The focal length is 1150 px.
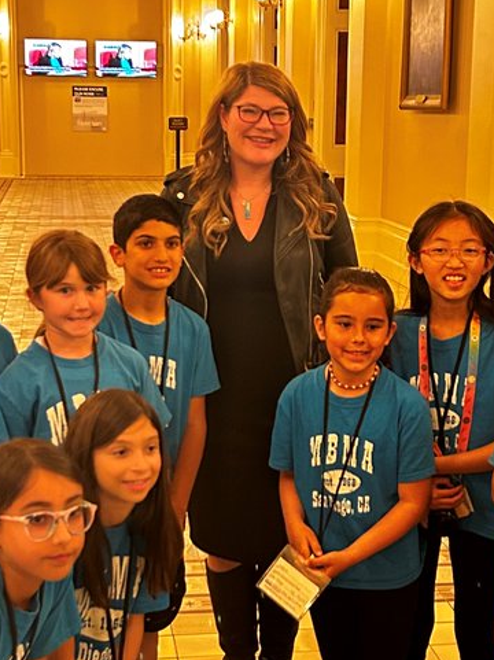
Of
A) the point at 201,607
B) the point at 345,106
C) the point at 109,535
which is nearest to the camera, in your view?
the point at 109,535

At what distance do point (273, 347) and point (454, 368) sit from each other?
55 cm

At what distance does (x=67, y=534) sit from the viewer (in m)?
1.97

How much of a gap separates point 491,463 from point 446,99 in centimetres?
665

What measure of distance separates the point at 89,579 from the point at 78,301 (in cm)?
61

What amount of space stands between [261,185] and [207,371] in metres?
0.55

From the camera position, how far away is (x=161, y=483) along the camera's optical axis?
2538 millimetres

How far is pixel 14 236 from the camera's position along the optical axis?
14.8 metres

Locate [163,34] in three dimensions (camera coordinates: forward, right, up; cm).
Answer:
(2739, -199, 707)

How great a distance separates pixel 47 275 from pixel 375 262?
28.3 ft

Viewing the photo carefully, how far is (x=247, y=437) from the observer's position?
3255 mm

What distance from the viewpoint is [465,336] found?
2.88 m

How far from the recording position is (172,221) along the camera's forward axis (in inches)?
114

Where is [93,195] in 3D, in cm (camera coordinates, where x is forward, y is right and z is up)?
(2134, -285, 251)

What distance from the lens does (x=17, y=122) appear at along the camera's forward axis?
1043 inches

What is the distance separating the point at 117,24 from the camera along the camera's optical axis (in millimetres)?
27318

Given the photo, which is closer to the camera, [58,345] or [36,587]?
[36,587]

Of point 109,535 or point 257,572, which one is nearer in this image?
point 109,535

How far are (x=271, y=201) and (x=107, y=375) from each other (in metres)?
0.82

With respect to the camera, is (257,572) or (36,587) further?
(257,572)

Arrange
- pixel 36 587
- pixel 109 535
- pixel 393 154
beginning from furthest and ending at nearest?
1. pixel 393 154
2. pixel 109 535
3. pixel 36 587

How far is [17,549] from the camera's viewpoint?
1.96 meters

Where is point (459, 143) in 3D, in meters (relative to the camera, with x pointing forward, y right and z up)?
(8.63, 1.60, 1.41)
